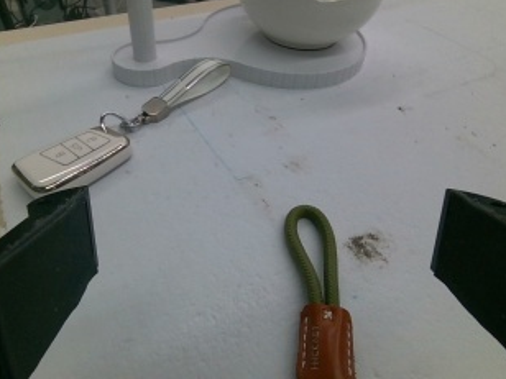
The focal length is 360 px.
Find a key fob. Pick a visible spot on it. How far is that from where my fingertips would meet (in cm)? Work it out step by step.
Where the fingertips would meet: pixel (258, 205), depth ≈ 11.4 cm
Key fob: pixel (73, 163), depth ≈ 21.5 cm
Forward = object depth - fingertip depth = 21.5 - 11.4 = 10.1 cm
Right of the fingertips ≈ -10.4 cm
Down from the fingertips ≈ -1.9 cm
Distance = √(forward² + right² + down²) = √(10.1² + (-10.4)² + (-1.9)²) = 14.6 cm
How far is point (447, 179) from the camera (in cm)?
24.7
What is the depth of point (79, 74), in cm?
31.4
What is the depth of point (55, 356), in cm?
15.5
